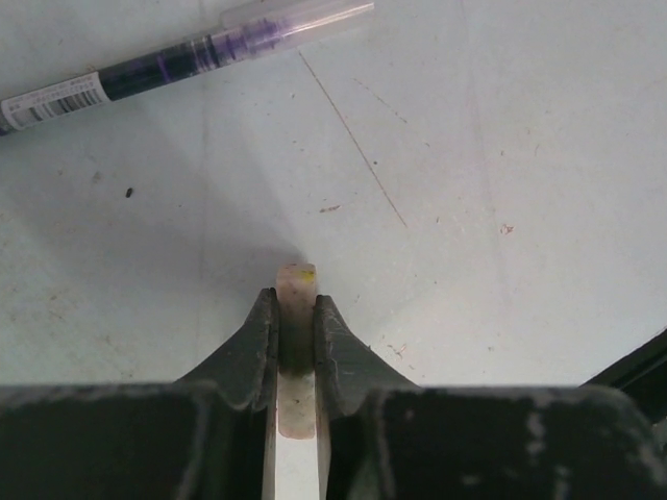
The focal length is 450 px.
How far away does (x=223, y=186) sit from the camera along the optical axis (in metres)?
0.146

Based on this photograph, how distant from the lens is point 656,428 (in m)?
0.184

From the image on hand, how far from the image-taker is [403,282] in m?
0.161

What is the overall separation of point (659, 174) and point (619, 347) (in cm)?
6.6

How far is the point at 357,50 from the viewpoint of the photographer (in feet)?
0.466

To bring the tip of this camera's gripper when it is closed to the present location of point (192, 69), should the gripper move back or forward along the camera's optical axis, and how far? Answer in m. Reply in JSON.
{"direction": "back", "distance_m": 0.018}

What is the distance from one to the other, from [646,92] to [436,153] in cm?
7.5

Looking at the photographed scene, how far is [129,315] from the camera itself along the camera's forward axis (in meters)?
0.150

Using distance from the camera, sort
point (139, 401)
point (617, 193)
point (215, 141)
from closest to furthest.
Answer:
point (139, 401)
point (215, 141)
point (617, 193)

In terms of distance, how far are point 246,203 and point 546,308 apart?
0.381 feet

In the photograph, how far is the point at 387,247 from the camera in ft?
0.515

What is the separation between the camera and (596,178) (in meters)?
0.161

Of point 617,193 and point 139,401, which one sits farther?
point 617,193

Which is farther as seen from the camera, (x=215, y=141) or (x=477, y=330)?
(x=477, y=330)

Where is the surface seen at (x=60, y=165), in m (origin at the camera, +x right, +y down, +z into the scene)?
(-0.087, -0.027, 0.138)

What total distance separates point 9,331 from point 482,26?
0.614 ft

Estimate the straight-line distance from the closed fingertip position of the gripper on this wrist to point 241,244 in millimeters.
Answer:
29

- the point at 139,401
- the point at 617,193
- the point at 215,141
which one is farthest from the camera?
the point at 617,193

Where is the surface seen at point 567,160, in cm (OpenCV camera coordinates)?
(8.0, -3.1, 15.9)

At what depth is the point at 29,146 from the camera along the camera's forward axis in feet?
0.444

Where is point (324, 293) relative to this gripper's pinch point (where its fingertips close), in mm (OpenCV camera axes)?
(7, -3, 8)

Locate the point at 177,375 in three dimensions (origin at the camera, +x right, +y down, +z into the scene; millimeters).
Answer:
(-56, 45, 157)

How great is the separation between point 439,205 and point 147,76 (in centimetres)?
10.2

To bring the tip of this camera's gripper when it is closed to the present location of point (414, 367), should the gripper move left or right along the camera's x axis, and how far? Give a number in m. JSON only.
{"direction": "right", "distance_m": 0.040}

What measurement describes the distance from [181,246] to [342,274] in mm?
56

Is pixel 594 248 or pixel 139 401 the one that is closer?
pixel 139 401

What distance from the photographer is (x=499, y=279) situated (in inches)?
6.49
